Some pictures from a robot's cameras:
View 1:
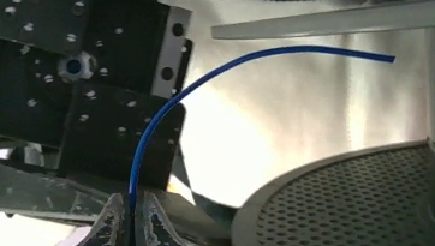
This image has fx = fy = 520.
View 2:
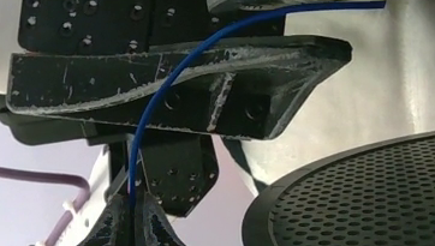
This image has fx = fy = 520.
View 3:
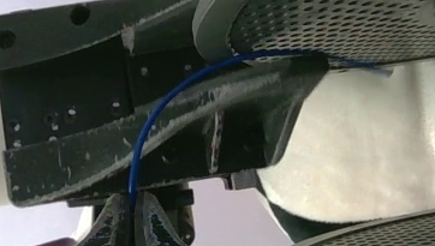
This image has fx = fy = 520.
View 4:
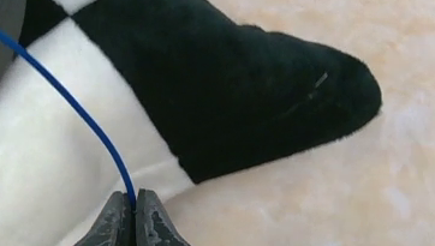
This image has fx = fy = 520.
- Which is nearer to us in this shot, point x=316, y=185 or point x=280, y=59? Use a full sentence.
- In this photo, of point x=316, y=185 and point x=280, y=59, the one closer to the camera is point x=280, y=59.
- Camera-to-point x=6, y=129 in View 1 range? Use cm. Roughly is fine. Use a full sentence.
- The camera sees point x=6, y=129 in View 1 at a depth of 21 cm.
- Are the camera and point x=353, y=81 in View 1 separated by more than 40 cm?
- no
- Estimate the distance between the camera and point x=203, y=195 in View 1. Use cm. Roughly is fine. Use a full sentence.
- From where the picture was taken, point x=203, y=195 in View 1 is about 34 cm away.
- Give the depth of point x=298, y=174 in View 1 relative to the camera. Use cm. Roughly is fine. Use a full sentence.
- The distance between the lens and point x=298, y=174 in View 1 is 20 cm.
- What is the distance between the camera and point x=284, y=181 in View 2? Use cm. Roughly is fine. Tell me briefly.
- Point x=284, y=181 in View 2 is at a depth of 19 cm.
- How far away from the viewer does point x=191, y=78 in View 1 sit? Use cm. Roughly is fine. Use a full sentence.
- The range from the camera to point x=191, y=78 in View 1 is 28 cm.
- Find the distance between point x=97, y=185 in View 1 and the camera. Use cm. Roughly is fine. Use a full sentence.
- The camera is separated from point x=97, y=185 in View 1 by 18 cm.
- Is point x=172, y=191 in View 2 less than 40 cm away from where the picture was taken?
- yes
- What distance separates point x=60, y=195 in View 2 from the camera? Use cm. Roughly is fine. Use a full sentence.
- From the look of it, point x=60, y=195 in View 2 is 91 cm from the camera.
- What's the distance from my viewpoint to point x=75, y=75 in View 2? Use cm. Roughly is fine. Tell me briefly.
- The depth of point x=75, y=75 in View 2 is 18 cm.
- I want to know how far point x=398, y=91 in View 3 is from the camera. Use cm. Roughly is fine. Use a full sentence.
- Measured from the camera, point x=398, y=91 in View 3 is 25 cm away.
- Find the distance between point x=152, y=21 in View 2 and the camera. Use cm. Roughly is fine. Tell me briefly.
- Point x=152, y=21 in View 2 is at a depth of 19 cm.
